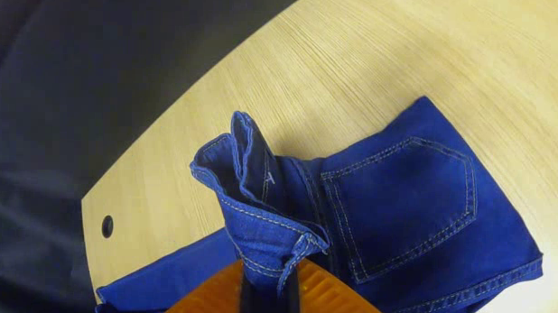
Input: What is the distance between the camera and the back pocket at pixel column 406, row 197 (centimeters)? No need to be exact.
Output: 22 centimeters
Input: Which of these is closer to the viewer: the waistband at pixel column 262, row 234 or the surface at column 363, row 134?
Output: the waistband at pixel column 262, row 234
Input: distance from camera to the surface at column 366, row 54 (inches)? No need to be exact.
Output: 12 inches
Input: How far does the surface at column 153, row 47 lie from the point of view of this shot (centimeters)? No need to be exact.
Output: 34 centimeters
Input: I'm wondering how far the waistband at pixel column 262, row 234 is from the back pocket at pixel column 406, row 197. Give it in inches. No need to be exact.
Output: 5 inches
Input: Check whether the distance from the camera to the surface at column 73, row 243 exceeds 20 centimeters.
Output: yes
